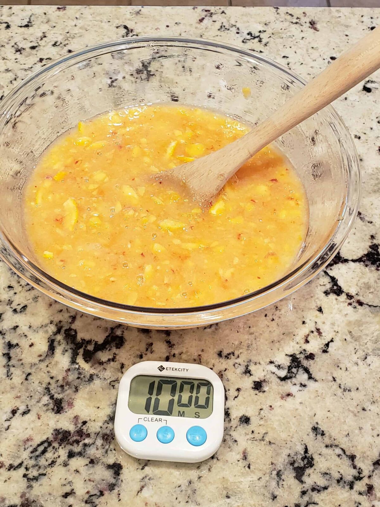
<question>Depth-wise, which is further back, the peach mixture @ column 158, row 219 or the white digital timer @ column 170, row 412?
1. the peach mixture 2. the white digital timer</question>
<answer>1</answer>
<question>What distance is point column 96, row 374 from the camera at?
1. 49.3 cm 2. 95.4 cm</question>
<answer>1</answer>
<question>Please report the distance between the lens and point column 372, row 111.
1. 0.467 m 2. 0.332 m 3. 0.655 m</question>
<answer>3</answer>
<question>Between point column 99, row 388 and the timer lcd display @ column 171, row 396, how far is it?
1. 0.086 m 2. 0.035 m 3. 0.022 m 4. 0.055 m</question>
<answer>4</answer>
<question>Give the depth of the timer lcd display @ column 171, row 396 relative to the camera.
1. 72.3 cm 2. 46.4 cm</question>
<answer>2</answer>
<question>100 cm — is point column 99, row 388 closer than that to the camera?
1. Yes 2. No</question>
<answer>1</answer>
